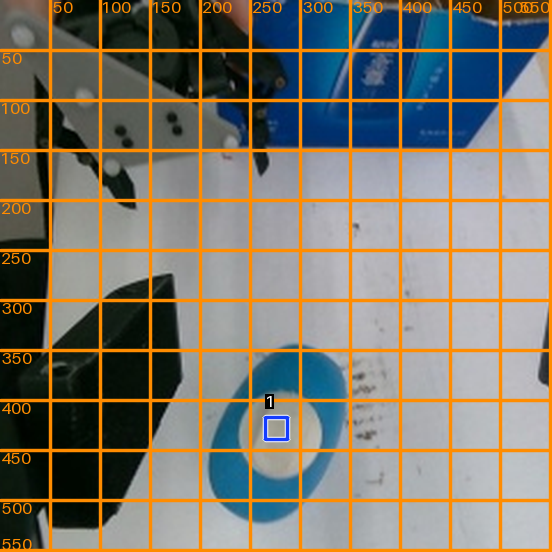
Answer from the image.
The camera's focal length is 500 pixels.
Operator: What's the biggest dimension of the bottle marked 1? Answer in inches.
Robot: 3.1
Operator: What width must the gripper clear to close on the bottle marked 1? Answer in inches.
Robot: 2.0
